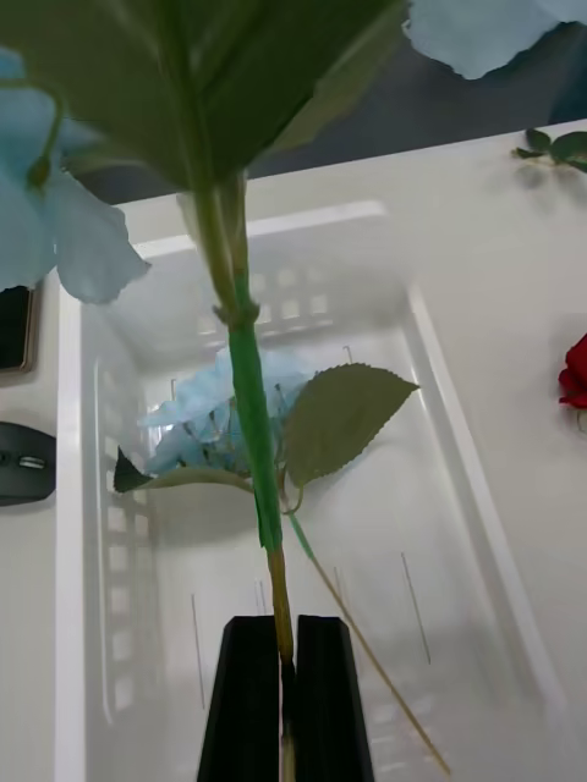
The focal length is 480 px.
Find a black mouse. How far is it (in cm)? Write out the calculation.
Position in the image: (27, 466)
Edges: (28, 428), (28, 502)
Apparent size = 502 - 428 = 74 px
Physical size ~ 6.2 cm
Distance = focal length * physical size / apparent size = 480 * 6.2 / 74 = 40.2 cm
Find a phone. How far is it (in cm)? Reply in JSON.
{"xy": [18, 313], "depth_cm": 46.7}
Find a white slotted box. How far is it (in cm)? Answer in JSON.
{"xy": [143, 606], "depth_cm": 33.9}
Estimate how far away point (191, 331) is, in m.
0.41
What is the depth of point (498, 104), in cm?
160.7
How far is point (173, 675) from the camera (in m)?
0.33
